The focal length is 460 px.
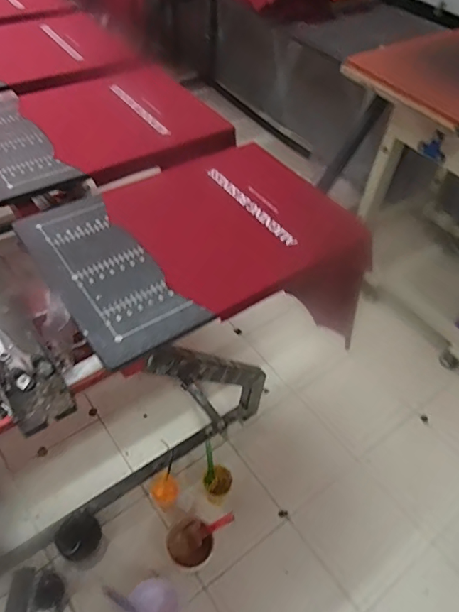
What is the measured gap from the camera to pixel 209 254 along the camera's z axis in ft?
3.312

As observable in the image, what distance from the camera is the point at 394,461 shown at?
1.447 metres

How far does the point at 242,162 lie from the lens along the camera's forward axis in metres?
1.057

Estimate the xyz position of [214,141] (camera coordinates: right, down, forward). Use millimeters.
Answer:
(-35, -397, 1114)

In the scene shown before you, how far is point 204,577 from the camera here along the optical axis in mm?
1193

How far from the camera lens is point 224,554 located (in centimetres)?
123.9

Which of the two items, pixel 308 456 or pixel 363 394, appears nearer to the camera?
pixel 308 456

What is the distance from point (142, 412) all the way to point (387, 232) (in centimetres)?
137.3

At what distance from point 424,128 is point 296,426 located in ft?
3.283

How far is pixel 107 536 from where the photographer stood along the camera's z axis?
1.255 metres

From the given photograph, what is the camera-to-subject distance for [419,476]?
1.412 meters

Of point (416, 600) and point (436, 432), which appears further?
point (436, 432)

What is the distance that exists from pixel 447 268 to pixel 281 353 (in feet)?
2.824

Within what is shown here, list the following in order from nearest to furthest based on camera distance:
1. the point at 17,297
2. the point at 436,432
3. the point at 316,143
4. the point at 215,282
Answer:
the point at 17,297 < the point at 215,282 < the point at 436,432 < the point at 316,143

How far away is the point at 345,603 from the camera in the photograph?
1178 millimetres

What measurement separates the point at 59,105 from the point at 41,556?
1.199 metres

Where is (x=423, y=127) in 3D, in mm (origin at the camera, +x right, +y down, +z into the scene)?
(574, -530, 1367)

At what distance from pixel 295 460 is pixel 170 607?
531 mm

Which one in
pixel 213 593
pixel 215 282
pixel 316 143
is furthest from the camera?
pixel 316 143

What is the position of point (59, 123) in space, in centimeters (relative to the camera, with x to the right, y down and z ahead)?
(-45.7, -49.1, 123.8)

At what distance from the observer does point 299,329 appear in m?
1.712

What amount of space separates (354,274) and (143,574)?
35.94 inches
